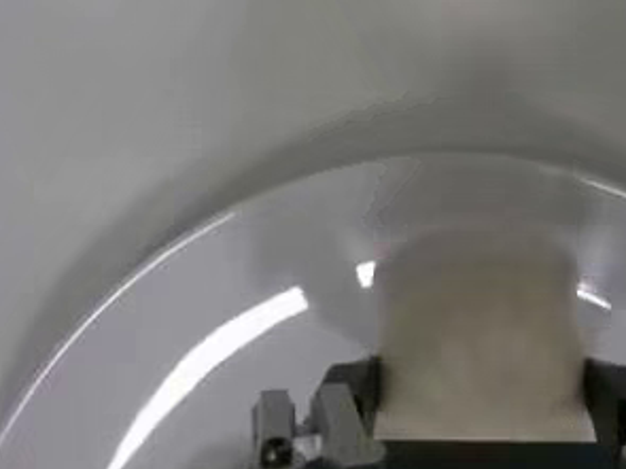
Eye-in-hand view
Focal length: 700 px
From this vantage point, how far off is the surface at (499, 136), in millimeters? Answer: 243 millimeters, roughly.
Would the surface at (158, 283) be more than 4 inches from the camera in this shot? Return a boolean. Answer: true
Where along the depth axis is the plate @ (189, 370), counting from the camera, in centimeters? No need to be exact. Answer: 24 centimeters or so.
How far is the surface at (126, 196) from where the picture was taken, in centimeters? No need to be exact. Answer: The depth is 26 centimeters.
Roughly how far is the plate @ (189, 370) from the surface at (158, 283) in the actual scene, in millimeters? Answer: Around 31 millimeters, point to point.
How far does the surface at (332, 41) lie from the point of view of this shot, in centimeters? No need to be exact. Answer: Close to 25 centimeters.
